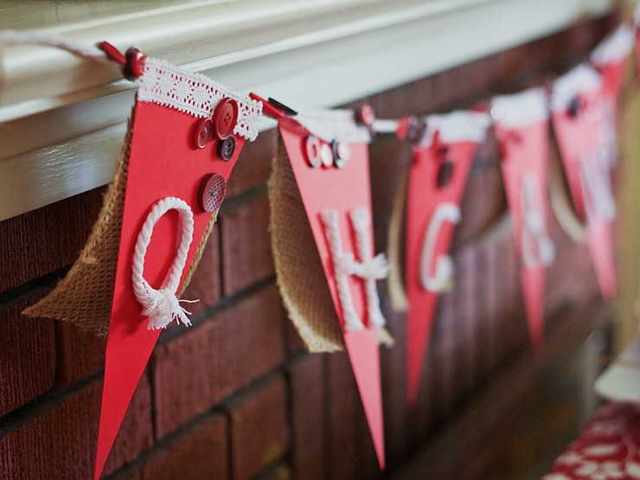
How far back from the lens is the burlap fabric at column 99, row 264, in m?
roughly 0.695 m
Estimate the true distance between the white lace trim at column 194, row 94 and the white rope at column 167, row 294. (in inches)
roughly 4.5 in
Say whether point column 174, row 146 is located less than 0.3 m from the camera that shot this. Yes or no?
no
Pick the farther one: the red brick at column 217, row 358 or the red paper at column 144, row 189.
the red brick
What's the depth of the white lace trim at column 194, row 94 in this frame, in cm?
roughly 69.8 cm
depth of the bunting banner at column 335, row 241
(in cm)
roughly 82.3 cm
